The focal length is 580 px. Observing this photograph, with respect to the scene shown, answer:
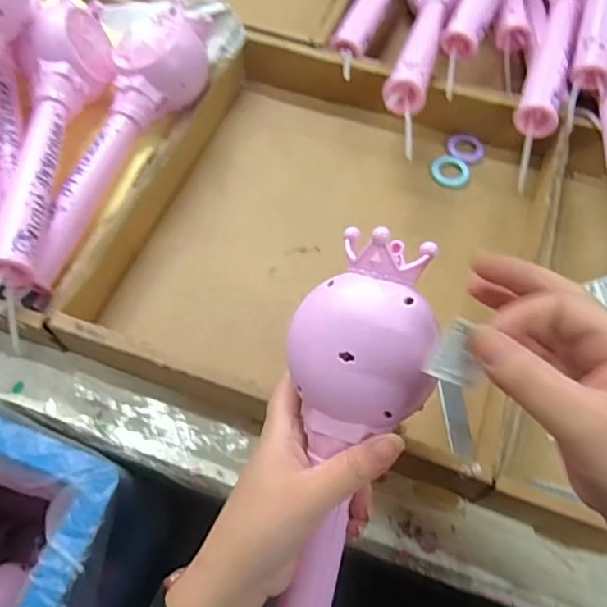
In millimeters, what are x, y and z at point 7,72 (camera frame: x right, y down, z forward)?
(-270, -211, 532)

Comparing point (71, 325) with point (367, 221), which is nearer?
point (71, 325)

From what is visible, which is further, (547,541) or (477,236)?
(477,236)

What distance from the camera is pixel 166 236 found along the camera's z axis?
548 millimetres

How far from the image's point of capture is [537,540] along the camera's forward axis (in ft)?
1.386

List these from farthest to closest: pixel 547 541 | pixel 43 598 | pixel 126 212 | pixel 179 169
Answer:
pixel 179 169
pixel 126 212
pixel 547 541
pixel 43 598

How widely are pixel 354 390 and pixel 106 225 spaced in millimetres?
294

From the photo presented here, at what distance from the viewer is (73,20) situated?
524mm

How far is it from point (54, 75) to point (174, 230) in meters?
0.169

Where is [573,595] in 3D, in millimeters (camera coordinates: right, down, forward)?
(190, 205, 408)

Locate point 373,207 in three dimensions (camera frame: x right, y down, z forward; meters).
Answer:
(0.068, -0.093, 0.568)

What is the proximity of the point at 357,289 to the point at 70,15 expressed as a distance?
1.323ft

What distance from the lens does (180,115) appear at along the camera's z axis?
0.560m

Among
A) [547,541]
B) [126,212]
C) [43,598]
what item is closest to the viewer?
[43,598]

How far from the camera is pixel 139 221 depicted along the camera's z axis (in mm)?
526

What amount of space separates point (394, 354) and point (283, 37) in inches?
17.20

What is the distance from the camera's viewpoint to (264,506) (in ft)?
1.004

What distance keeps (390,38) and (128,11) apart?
0.299 m

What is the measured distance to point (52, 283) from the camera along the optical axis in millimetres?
475

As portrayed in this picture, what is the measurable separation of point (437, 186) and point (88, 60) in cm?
35.0

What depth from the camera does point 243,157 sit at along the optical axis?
0.590 meters

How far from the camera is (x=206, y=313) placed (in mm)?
503
